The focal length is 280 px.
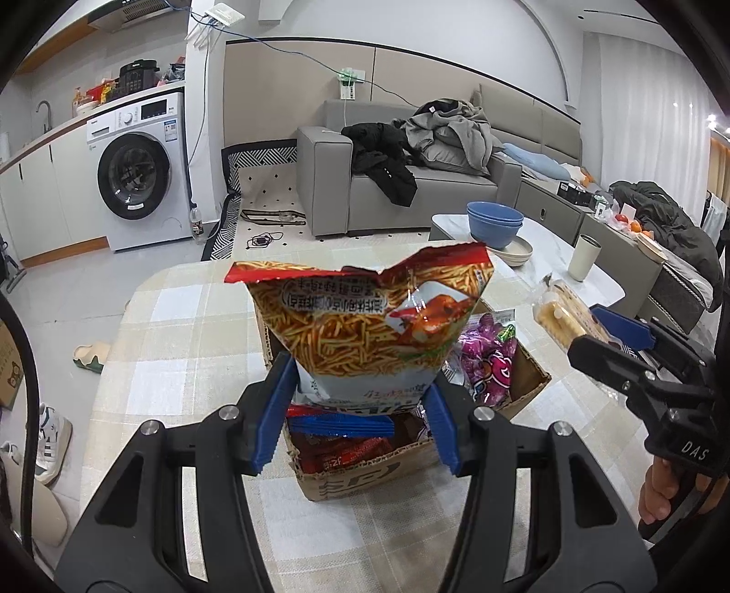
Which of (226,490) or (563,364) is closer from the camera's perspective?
(226,490)

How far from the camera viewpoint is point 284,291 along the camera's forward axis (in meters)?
0.083

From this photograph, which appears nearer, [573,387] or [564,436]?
[564,436]

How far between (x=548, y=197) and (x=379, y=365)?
6.668ft

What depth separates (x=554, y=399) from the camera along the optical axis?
0.311m

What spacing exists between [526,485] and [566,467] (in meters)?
0.277

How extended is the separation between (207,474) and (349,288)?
0.220 feet

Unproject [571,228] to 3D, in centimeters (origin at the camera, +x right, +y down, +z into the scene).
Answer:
(133.8, -38.3, 134.9)

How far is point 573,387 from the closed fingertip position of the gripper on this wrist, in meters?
0.411

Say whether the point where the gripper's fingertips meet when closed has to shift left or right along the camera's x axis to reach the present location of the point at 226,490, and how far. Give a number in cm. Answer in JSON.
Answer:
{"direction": "left", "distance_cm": 3.0}

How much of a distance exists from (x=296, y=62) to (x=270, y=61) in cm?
20.3

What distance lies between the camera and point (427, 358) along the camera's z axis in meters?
0.088

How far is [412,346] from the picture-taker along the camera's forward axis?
84mm

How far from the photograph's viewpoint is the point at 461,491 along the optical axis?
0.221m

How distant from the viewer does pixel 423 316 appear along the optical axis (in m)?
0.081

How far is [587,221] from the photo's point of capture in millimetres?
1217

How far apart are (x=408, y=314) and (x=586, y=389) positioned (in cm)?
45.5

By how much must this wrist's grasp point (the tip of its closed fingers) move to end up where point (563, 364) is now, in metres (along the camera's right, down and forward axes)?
(0.344, 0.091, 0.235)

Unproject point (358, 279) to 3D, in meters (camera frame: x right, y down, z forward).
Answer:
(0.000, -0.003, 0.085)

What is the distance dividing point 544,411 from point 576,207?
5.369 ft

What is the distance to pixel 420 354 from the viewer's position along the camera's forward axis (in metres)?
0.087

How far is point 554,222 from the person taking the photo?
1500 mm

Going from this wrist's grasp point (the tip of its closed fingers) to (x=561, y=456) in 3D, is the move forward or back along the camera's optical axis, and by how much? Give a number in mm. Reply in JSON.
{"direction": "back", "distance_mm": 80}

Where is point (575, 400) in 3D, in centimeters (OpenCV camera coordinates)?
(32.9, 16.9, 30.5)

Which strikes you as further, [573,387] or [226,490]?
[573,387]
